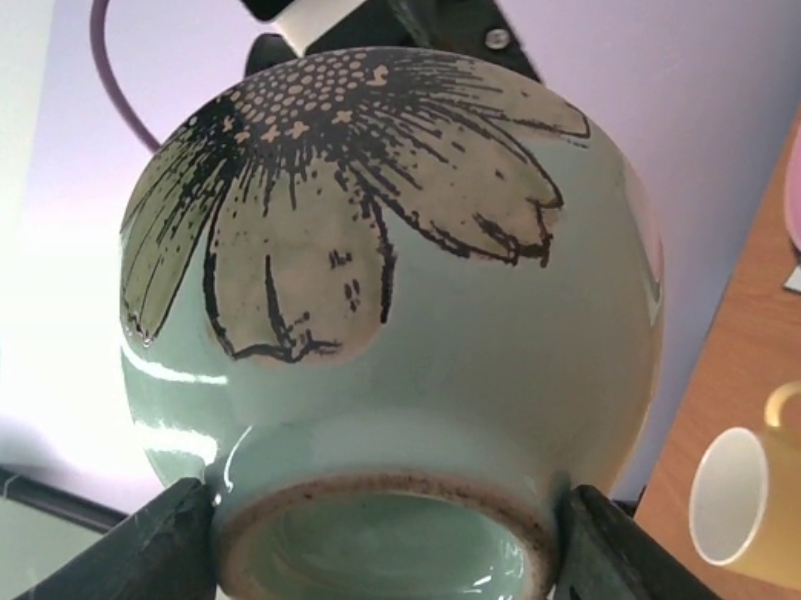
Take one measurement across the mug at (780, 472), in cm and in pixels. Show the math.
Real size ≈ 10.7 cm
Opposite edges: (780, 387), (780, 583)
Size in the image = 583 - 387 = 196 px
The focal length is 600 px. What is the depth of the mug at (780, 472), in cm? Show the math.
Distance from the camera = focal length · real size / size in the image = 600 · 10.7 / 196 = 32.8 cm
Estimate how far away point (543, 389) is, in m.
0.086
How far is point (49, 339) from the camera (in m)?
0.927
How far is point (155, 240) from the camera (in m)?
0.097
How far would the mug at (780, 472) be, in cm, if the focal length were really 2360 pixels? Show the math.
Distance from the camera = focal length · real size / size in the image = 2360 · 10.7 / 196 = 128.8 cm
